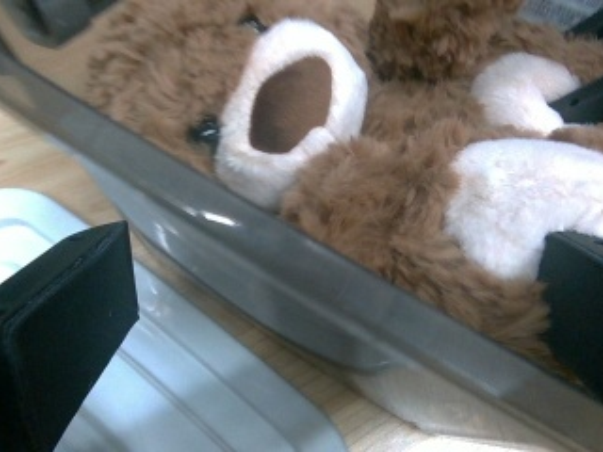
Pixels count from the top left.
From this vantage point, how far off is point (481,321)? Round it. Around 3 inches.
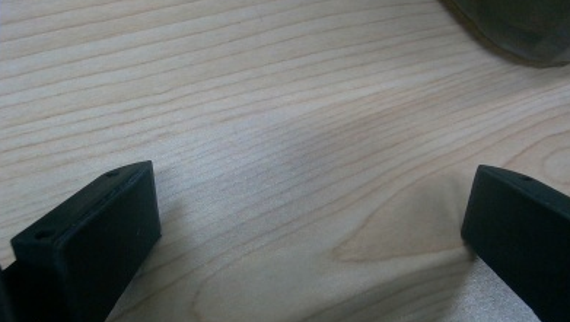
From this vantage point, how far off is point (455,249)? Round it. Around 4 inches.
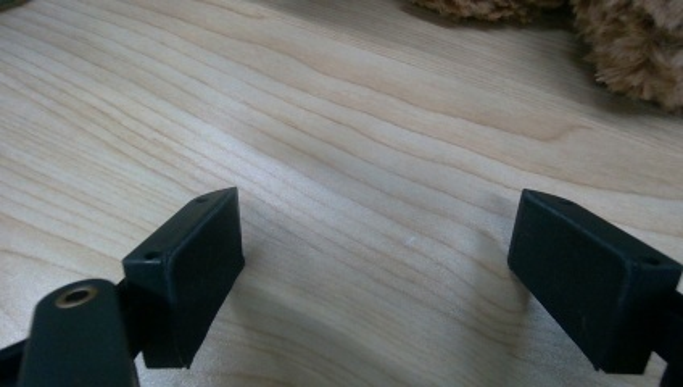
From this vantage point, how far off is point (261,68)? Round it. Around 6 inches.
